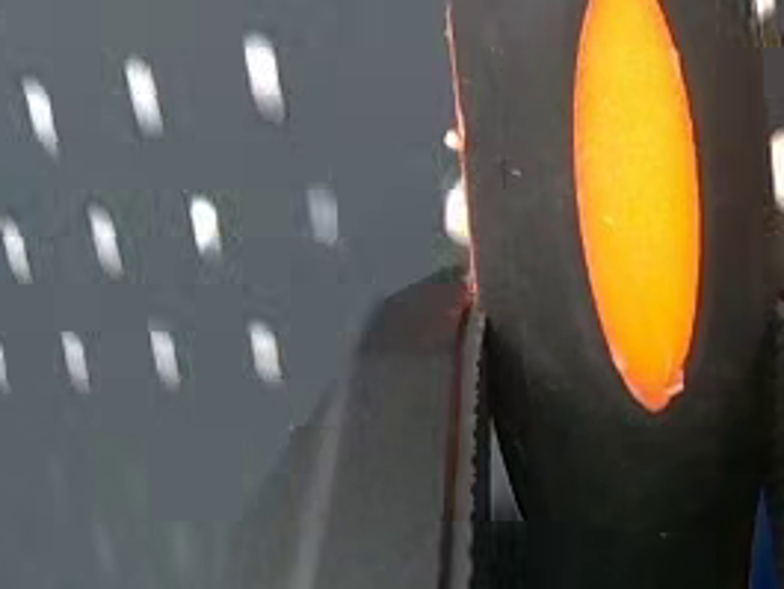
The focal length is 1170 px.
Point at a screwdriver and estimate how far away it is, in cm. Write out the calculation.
Location: (599, 75)
Endpoints: (489, 339), (769, 312)
Span in pixels = sqrt((769 - 489)**2 + (339 - 312)**2) = 281 px
True span ~ 2.0 cm
Depth = focal length * true span / span in pixels = 1170 * 2.0 / 281 = 8.3 cm
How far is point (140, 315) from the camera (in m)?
0.191
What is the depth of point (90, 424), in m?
0.206
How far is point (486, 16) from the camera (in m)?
0.082
